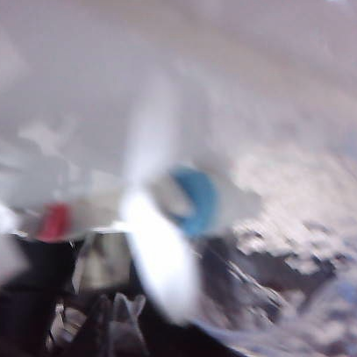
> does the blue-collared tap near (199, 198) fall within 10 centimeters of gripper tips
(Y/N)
Y
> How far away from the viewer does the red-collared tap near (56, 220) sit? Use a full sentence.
Seen from the camera, the red-collared tap near (56, 220) lies at a depth of 21.2 centimeters.
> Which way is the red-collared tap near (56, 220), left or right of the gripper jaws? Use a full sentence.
Relative to the gripper, the red-collared tap near (56, 220) is on the left.
